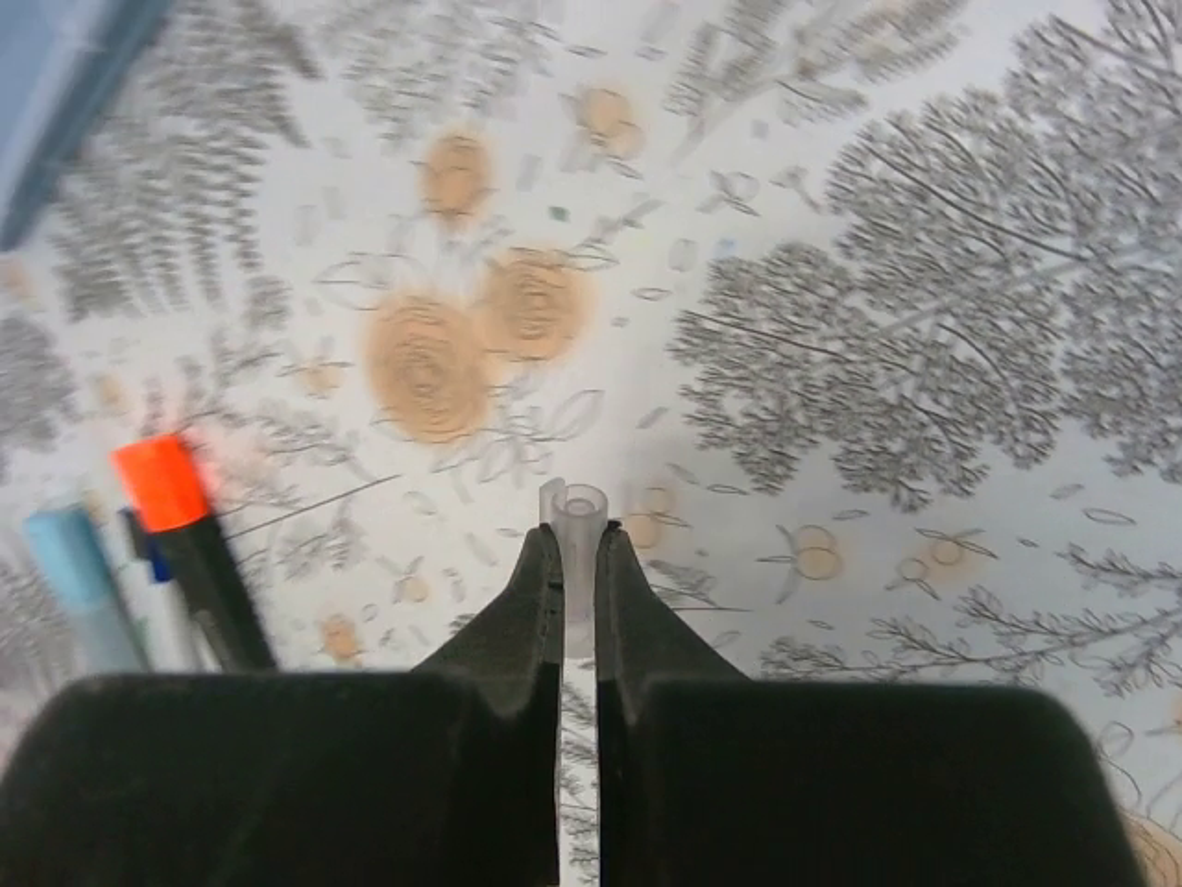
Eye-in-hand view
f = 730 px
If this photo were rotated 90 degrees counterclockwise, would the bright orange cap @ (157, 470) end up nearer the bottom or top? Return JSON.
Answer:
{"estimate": "bottom"}
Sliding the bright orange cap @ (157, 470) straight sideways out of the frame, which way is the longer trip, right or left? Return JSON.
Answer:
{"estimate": "right"}
